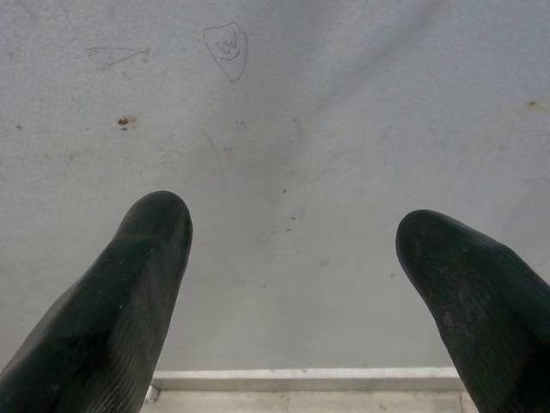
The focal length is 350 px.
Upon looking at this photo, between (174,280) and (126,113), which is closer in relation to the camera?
(174,280)

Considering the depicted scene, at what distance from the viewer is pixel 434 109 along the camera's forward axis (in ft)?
0.985

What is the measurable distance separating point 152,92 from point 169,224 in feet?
0.789

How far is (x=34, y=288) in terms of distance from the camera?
508 millimetres

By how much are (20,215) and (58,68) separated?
8.14 inches

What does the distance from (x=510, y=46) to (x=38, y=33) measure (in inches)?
13.92

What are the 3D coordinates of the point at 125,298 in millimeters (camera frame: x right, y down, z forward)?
(-26, 16, 62)

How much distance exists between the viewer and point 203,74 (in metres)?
0.281

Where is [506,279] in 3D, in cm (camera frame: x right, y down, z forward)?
(4.5, 1.4, 6.8)

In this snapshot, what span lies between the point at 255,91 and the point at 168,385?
0.721 meters

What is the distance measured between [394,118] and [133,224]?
0.901 feet

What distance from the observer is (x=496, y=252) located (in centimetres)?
7.5

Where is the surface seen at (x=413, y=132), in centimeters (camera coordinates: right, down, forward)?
(12.4, -6.8, 31.6)

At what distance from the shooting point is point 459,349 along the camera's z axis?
0.076m

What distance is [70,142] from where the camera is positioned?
1.077 feet

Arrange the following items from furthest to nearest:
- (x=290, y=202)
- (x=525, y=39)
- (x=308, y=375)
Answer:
1. (x=308, y=375)
2. (x=290, y=202)
3. (x=525, y=39)

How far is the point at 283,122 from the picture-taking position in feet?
1.020

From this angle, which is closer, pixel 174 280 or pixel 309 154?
pixel 174 280

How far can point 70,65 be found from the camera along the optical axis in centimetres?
27.7

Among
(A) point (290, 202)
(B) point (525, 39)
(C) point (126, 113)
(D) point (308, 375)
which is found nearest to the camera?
(B) point (525, 39)

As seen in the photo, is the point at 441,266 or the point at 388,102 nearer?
the point at 441,266

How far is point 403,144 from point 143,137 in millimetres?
240

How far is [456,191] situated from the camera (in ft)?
1.192
